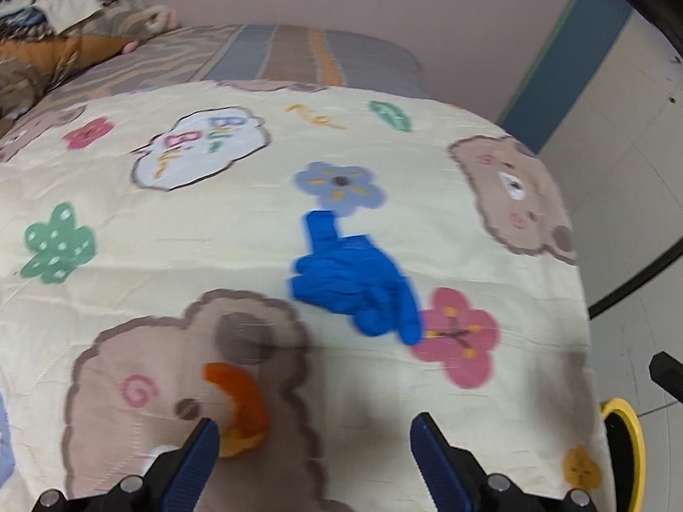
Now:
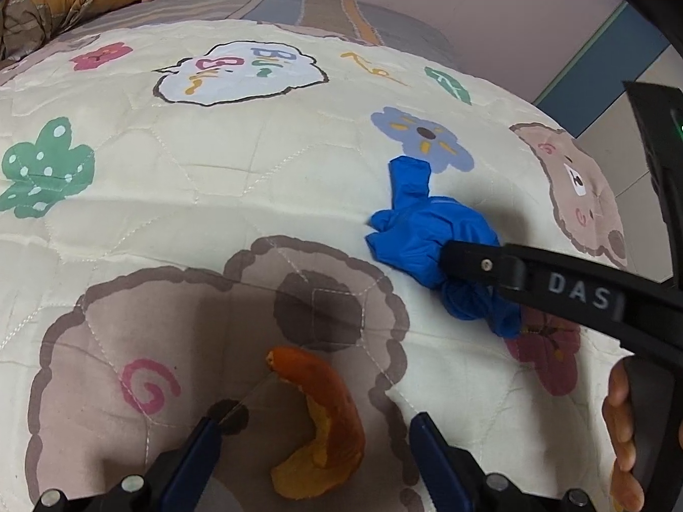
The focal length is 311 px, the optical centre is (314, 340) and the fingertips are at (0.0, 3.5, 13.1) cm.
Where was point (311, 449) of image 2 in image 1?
[235, 427]
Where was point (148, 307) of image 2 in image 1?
[137, 343]
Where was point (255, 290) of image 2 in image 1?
[201, 328]
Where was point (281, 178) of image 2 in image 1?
[224, 243]
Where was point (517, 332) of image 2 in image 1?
[421, 338]
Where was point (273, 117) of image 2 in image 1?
[216, 194]
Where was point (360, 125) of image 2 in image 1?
[282, 188]
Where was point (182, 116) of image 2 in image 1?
[152, 200]
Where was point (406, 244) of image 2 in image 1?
[311, 283]
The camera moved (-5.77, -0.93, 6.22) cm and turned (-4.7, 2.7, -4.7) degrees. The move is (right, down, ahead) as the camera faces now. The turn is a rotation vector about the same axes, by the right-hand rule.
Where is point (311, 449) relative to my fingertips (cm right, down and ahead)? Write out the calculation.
Same point in image 1: (235, 427)
Lens distortion: small
With the camera's turn undone = (235, 427) rotated by (4.7, -2.7, 4.7) degrees = (215, 394)
Parallax in x = 215 - 311 = -96 px
Pixels from centre = 215 - 314 = -99 px
Depth = (focal length · move right - pixels from centre · move ahead) / parallax = (311 · (-5.77) - (-99) · 6.22) / (-96) = (-1794.47 - (-615.78)) / (-96) = -1178.69 / (-96) = 12.3 cm
Right of the camera = (x - centre x) · depth / focal length = (311 - 314) · 12.3 / 311 = -0.1 cm
Down from the camera = (y - centre y) · depth / focal length = (449 - 340) · 12.3 / 311 = 4.3 cm
Offset = (right, down, depth) - fingertips = (-0.1, 4.3, 12.3) - (0.0, 3.5, 13.1) = (-0.1, 0.8, -0.8) cm
Would closing now pinch that exact spot? yes
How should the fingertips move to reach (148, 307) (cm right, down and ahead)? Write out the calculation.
Same point in image 1: (137, 343)
Lens distortion: too large to triangulate
Depth ≈ 12.0 cm
Right of the camera ≈ -7.1 cm
Down from the camera ≈ -1.4 cm
Offset = (right, down, depth) - fingertips = (-7.1, -1.4, 12.0) - (0.0, 3.5, 13.1) = (-7.1, -4.9, -1.1) cm
Would closing now pinch that exact spot? no
